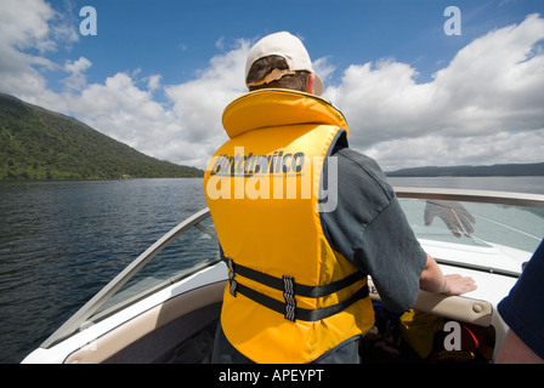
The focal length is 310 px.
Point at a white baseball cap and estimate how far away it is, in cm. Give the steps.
Position in the image: (285, 52)
Opposite edges: (255, 44), (322, 81)
Span in the image = sqrt((322 - 255)**2 + (81 - 44)**2) = 77 px
Actual span ~ 21.5 cm
Distance = focal length * actual span / span in the image = 310 * 21.5 / 77 = 86.6 cm
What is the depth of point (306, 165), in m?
0.745
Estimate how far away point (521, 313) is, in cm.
47.8
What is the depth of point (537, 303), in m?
0.470
